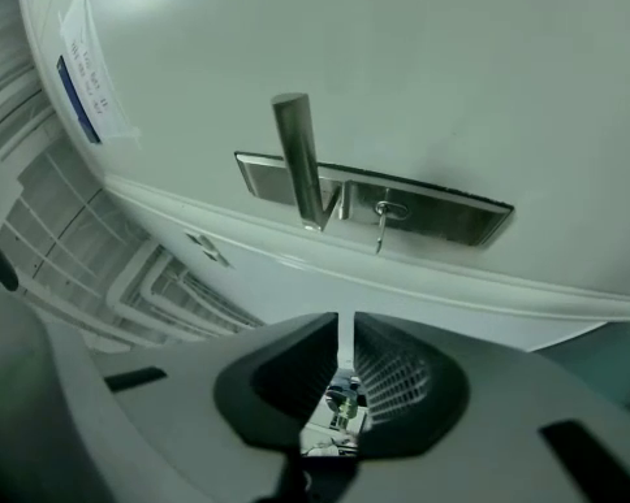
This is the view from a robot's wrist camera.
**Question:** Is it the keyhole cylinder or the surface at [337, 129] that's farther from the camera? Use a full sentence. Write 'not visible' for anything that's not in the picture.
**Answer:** In terms of distance to the camera, between the keyhole cylinder and the surface at [337, 129] the larger belongs to the keyhole cylinder.

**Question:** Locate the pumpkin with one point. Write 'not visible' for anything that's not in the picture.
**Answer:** not visible

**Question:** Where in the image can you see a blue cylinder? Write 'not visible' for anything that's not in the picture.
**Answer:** not visible

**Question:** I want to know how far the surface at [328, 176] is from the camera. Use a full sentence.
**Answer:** The distance from the camera to the surface at [328, 176] is 18.1 centimetres.

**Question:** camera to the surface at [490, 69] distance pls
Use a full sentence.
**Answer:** The camera depth at the surface at [490, 69] is 6.0 centimetres.

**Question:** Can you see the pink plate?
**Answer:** No.

